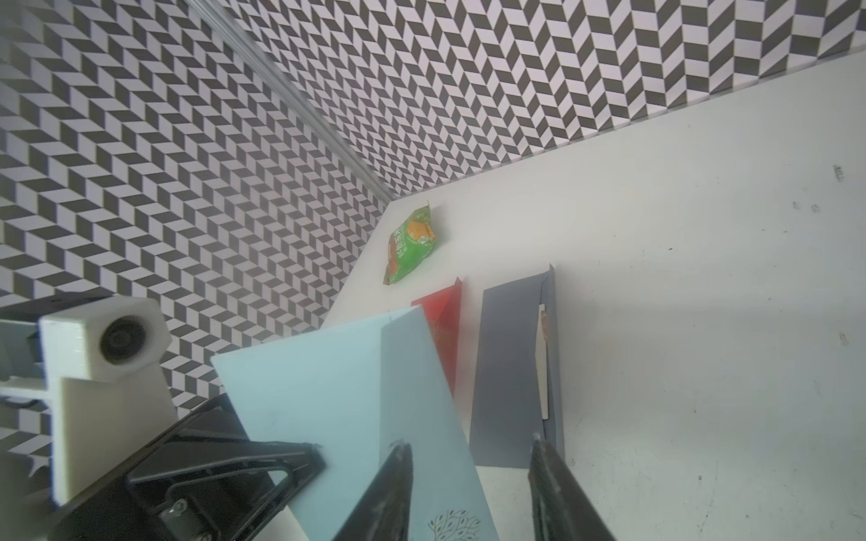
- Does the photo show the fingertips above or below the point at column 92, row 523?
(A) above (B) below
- (A)
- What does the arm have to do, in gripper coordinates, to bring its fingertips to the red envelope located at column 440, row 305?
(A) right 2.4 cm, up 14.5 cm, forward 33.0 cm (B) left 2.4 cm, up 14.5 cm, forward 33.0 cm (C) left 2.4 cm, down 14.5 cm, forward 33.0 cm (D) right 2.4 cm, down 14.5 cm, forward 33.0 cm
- (C)
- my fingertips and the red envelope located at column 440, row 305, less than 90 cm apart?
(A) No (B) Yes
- (B)
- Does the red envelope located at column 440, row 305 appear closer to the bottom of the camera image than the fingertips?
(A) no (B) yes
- (A)
